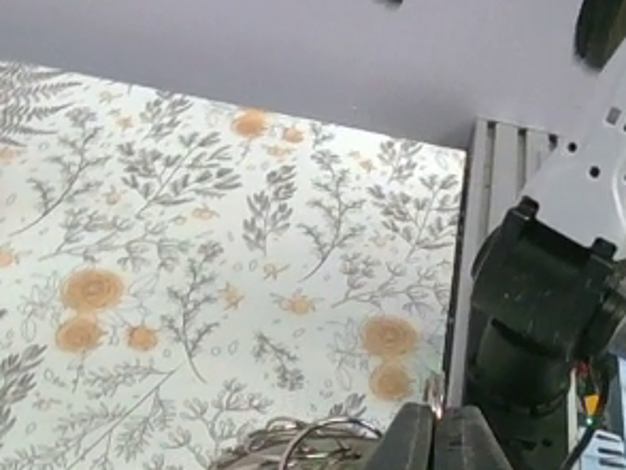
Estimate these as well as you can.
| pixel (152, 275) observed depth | 0.603 m |
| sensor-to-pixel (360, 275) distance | 0.619 m |
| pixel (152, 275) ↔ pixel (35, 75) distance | 0.266 m |
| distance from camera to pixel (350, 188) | 0.694 m |
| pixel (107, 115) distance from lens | 0.739 m |
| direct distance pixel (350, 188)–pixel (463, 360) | 0.197 m |
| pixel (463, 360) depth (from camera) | 0.557 m |
